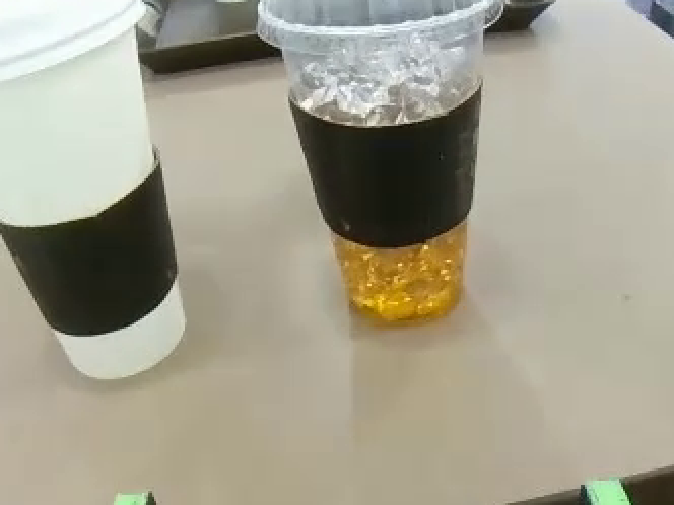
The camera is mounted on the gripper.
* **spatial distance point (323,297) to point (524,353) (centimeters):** 10.2
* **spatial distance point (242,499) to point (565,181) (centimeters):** 26.6
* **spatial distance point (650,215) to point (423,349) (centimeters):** 16.2
